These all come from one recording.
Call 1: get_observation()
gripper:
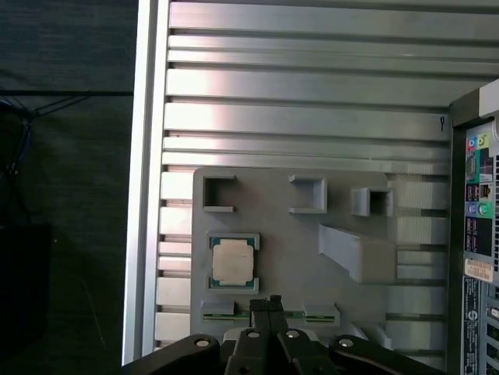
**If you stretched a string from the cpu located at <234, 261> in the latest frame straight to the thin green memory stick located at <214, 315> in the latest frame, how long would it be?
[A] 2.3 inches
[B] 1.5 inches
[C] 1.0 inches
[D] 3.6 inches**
[A] 2.3 inches

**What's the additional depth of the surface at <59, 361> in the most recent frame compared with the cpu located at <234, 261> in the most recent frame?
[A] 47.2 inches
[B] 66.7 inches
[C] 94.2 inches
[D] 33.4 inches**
[D] 33.4 inches

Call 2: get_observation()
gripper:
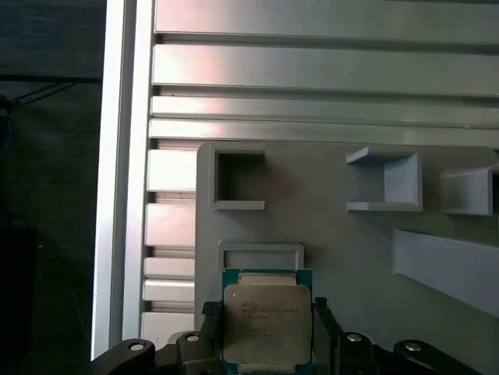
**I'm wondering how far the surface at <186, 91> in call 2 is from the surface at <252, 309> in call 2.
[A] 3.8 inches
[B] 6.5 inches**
[B] 6.5 inches

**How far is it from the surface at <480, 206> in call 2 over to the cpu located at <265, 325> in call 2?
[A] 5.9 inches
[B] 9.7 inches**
[A] 5.9 inches

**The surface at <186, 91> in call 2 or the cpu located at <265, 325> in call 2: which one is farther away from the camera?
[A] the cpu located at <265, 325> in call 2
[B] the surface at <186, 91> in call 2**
[B] the surface at <186, 91> in call 2

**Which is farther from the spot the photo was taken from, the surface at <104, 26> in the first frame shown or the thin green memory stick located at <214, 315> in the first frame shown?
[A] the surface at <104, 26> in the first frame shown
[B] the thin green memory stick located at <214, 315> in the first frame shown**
[A] the surface at <104, 26> in the first frame shown

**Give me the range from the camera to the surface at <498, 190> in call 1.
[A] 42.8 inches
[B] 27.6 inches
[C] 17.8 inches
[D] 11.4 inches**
[D] 11.4 inches

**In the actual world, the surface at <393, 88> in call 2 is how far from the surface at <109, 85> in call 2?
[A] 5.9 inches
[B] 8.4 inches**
[B] 8.4 inches

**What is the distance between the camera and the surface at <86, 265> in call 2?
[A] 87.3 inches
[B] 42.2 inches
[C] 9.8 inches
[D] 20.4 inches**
[B] 42.2 inches

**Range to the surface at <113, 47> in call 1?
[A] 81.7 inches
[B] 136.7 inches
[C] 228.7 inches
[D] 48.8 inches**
[D] 48.8 inches

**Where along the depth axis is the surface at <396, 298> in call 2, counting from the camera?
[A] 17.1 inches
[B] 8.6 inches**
[B] 8.6 inches

